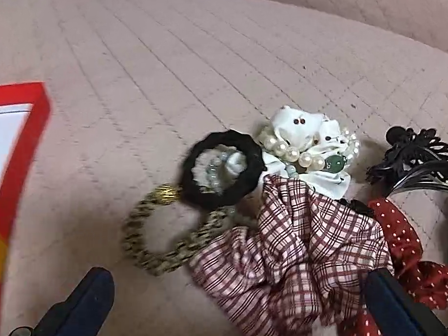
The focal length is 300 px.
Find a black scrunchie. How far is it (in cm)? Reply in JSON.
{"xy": [243, 142], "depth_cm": 18.3}
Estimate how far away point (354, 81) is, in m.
0.280
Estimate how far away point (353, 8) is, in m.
0.390
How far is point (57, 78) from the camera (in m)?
0.232
